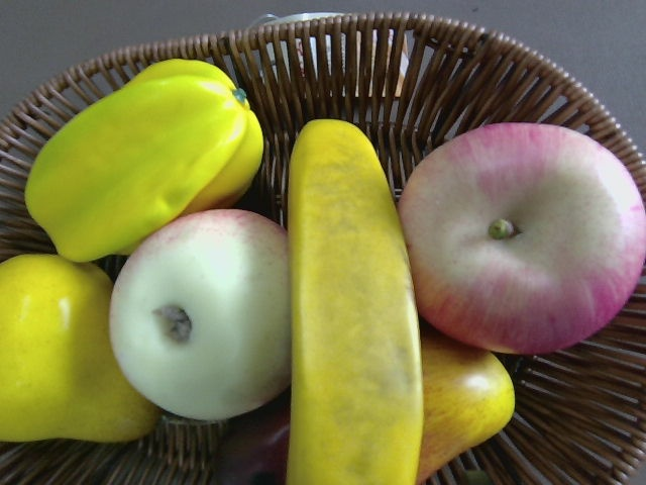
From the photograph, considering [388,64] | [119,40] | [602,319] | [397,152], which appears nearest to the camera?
[602,319]

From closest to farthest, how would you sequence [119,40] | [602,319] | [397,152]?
[602,319] < [397,152] < [119,40]

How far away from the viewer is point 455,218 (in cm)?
14.8

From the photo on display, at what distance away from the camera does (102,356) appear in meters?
0.188

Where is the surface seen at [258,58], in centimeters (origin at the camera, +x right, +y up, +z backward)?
(-2.8, 7.9, -20.3)

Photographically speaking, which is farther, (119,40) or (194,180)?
(119,40)

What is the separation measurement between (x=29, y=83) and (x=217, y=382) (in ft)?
0.698

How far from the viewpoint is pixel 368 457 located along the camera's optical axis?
123mm

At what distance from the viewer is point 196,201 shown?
6.98 inches

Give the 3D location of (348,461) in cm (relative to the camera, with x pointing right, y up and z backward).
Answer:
(0.6, -5.8, -12.3)

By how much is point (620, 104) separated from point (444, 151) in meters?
0.118

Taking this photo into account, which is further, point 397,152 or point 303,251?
point 397,152

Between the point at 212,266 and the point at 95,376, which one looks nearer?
the point at 212,266

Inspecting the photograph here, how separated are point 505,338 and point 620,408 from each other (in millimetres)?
69

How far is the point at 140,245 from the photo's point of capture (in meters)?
0.178

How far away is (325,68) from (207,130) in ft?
0.216

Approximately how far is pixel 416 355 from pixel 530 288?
4.0cm

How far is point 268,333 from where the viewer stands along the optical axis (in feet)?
0.514

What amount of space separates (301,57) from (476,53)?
73mm

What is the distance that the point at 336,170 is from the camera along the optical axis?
0.556ft

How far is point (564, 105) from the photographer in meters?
0.182

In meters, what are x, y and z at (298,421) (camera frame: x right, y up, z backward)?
(-0.007, -0.049, -0.127)

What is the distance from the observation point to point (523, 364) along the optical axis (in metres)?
0.207
